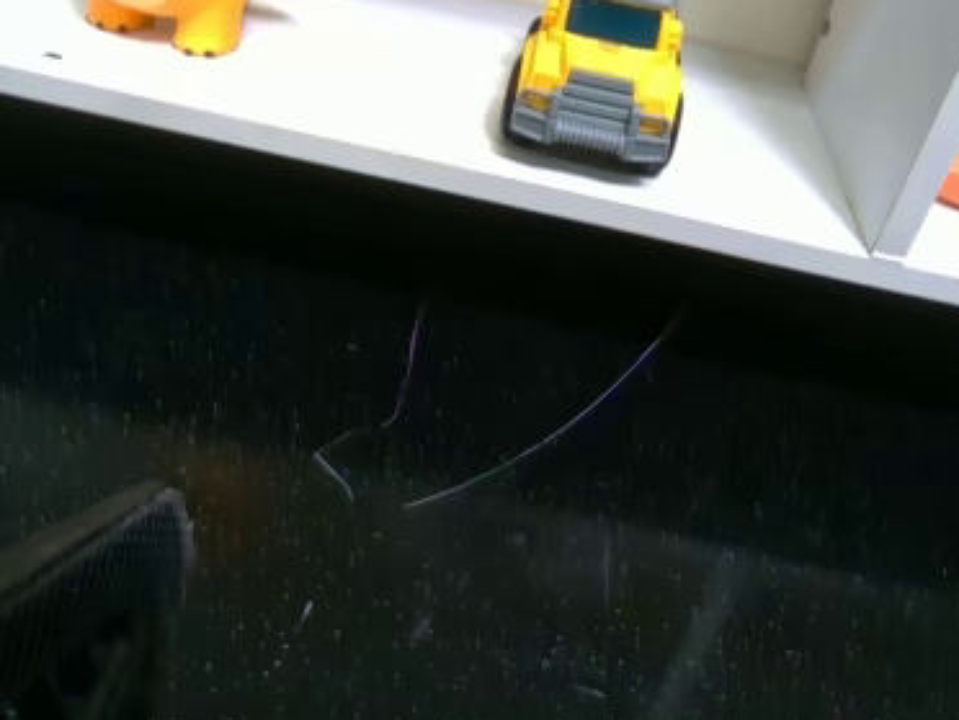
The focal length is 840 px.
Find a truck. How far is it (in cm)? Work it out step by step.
Position in the image: (594, 94)
Endpoints: (533, 26), (681, 62)
Size in the image = sqrt((681 - 533)^2 + (62 - 26)^2) = 152 px
Real size: about 5.1 cm
Depth = focal length * real size / size in the image = 840 * 5.1 / 152 = 28.2 cm
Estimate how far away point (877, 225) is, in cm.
28.6
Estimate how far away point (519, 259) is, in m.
0.413
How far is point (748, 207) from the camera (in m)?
0.299
